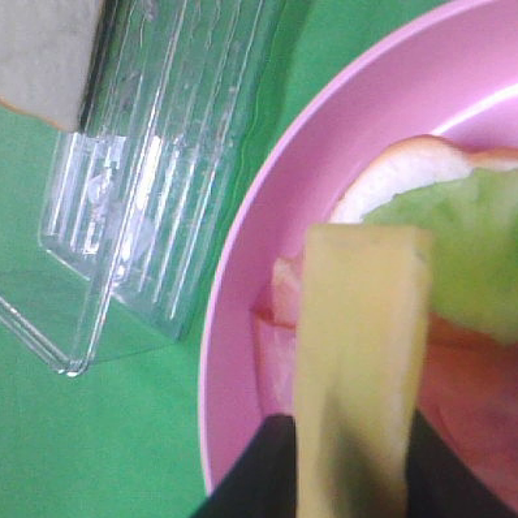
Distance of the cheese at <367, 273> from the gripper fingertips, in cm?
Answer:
3.6
